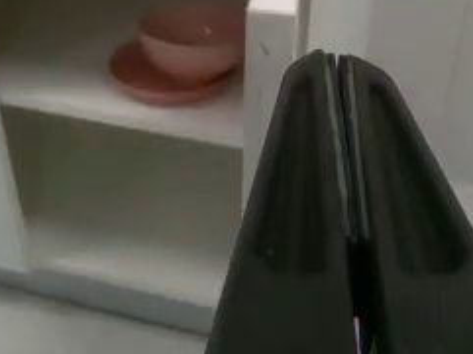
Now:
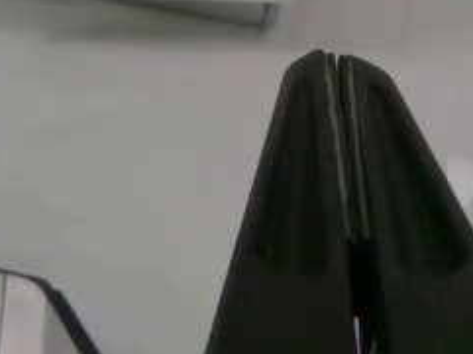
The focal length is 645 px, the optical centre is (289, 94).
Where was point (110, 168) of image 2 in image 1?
out of view
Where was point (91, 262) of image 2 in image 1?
out of view
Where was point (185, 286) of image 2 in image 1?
out of view
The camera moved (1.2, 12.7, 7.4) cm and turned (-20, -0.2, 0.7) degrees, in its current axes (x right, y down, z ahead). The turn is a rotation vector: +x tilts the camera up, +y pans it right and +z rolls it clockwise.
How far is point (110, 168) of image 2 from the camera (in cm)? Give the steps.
Match in image 1: out of view, so can't triangulate
Estimated depth ≈ 79.9 cm
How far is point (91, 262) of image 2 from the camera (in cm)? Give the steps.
Match in image 1: out of view, so can't triangulate
Estimated depth ≈ 72.7 cm
